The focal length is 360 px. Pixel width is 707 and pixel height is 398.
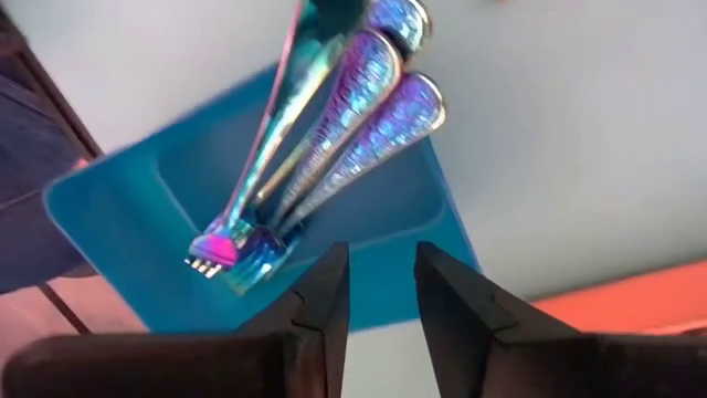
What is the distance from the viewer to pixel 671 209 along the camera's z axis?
0.185 meters

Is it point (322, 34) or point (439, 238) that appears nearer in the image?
point (322, 34)

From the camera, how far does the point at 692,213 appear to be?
0.606ft

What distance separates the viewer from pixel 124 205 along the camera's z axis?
0.688 ft

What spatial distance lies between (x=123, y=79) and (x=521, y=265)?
262 mm

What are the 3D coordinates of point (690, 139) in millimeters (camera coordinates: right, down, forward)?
(161, -28, 169)

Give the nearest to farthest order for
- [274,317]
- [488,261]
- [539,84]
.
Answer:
1. [274,317]
2. [539,84]
3. [488,261]

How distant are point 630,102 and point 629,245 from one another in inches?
3.24

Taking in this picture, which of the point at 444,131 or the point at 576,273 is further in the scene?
the point at 576,273

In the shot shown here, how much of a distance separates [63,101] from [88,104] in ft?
0.059

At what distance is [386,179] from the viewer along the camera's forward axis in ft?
0.686

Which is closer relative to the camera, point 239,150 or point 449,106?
point 449,106

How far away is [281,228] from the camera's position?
8.18 inches

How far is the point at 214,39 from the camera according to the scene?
0.189m

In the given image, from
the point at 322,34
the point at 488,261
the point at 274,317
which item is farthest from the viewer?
the point at 488,261

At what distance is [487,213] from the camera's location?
0.206 metres

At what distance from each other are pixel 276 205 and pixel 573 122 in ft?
0.515

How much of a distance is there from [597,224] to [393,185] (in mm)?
114

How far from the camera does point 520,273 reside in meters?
0.220

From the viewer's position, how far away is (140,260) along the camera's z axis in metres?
0.206

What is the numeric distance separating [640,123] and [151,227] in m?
0.272

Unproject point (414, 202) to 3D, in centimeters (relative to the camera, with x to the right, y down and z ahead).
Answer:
(3.7, 0.2, 21.2)

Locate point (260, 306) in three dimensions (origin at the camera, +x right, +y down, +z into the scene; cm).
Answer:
(-5.7, 6.6, 22.3)
